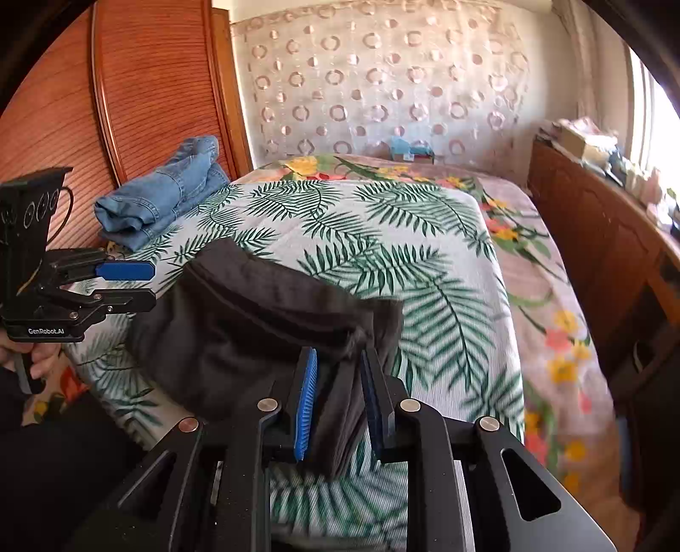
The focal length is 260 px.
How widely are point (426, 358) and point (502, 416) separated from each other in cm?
7.8

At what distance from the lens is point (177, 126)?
33.12 inches

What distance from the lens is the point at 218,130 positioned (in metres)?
1.09

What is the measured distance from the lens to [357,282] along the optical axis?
0.27 metres

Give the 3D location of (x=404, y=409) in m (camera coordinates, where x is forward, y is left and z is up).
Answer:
(0.075, -0.020, -0.035)

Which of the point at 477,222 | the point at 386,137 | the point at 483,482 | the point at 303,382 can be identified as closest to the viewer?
the point at 483,482

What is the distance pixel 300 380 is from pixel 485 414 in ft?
0.49

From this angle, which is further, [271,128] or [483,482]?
[271,128]

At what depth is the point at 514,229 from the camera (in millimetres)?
811

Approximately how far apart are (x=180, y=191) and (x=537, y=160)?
212.9 centimetres

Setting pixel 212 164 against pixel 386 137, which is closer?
pixel 212 164

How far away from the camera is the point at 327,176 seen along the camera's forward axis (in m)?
1.21

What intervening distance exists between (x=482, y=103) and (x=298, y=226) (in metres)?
1.93

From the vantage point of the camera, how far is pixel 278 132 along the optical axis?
1.95 meters

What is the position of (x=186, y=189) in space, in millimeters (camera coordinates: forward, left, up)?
(401, 274, 193)

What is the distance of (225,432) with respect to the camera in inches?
2.71

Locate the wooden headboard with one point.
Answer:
(149, 85)

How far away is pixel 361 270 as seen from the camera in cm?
28.2
